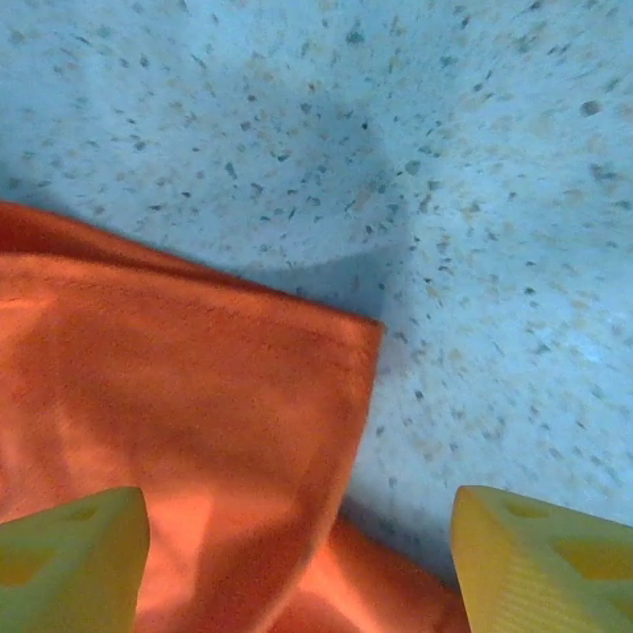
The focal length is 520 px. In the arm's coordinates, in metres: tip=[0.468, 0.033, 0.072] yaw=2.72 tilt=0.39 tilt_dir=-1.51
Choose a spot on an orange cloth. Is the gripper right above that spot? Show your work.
Orange cloth: pixel (56, 361)
Where the gripper would land: (329, 434)
Error right in the image ≈ -0.081 m
Error up in the image ≈ 0.017 m
Image right, in the arm's axes = (cos(yaw), sin(yaw)) = (cos(2.72), sin(2.72)) = (-0.912, 0.409)
Image up, in the arm's axes = (-sin(yaw), cos(yaw)) = (-0.409, -0.912)
Move = error right × image right + error up × image up = -0.081 × (-0.912, 0.409) + 0.017 × (-0.409, -0.912) = (0.067, -0.049) m
New position = tip + move = (0.468, 0.033) + (0.067, -0.049) = (0.535, -0.016) m
Length of the move = √(0.067² + (-0.049)²) = 0.083 m
Lined up (within 0.02 m)? 0.083 ≥ 0.02, so no
